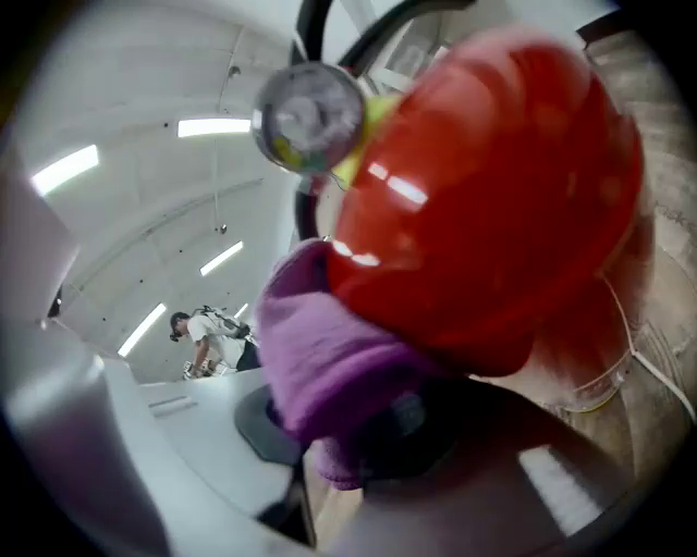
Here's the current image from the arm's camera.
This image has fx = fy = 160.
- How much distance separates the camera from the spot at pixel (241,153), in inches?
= 88.7
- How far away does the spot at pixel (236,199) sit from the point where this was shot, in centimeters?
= 286.7
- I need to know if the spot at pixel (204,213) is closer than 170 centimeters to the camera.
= no
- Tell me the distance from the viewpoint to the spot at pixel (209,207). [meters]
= 2.394
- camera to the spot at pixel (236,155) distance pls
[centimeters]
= 219.6
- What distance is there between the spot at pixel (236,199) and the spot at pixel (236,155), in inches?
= 37.3
